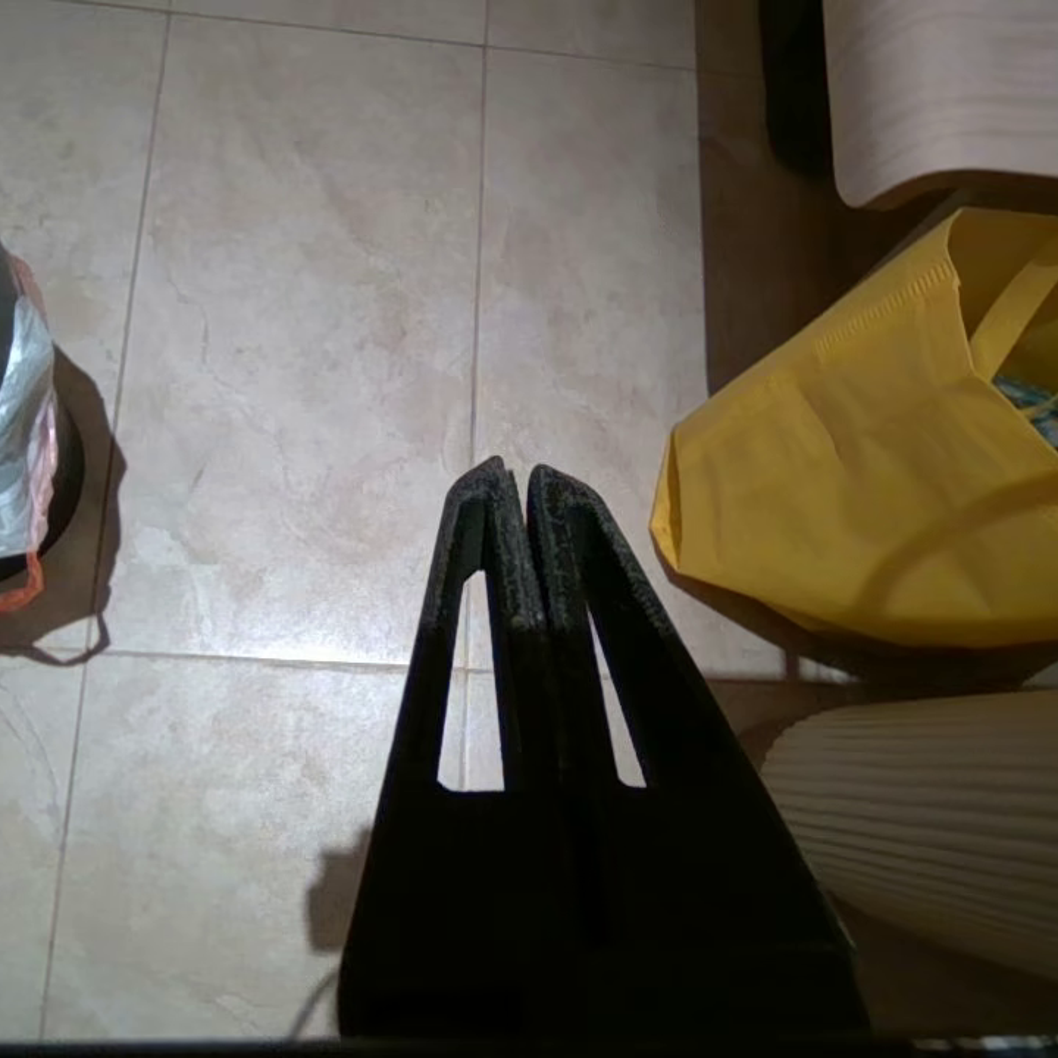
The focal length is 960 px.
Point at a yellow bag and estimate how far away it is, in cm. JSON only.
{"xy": [875, 501], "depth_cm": 59.7}
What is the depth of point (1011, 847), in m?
0.455
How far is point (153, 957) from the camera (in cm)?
71.1
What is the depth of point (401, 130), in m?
0.874
